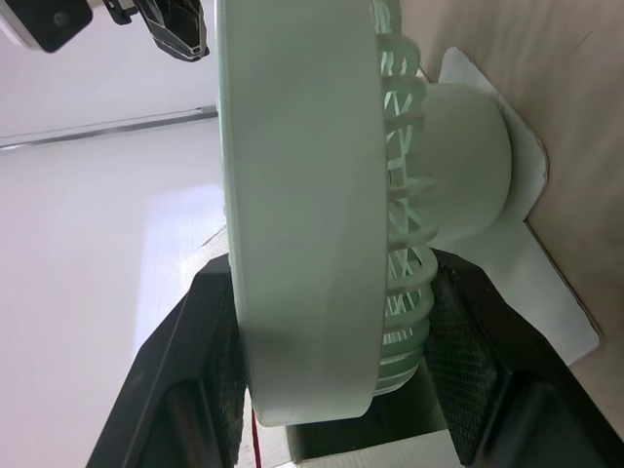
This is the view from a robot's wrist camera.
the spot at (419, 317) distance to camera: 7.3cm
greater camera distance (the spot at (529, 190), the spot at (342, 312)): The spot at (529, 190)
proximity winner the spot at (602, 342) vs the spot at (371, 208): The spot at (371, 208)
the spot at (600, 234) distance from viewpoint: 8.3cm
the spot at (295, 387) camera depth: 7.3cm
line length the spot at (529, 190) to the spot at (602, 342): 4.3cm
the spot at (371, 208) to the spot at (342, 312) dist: 1.8cm
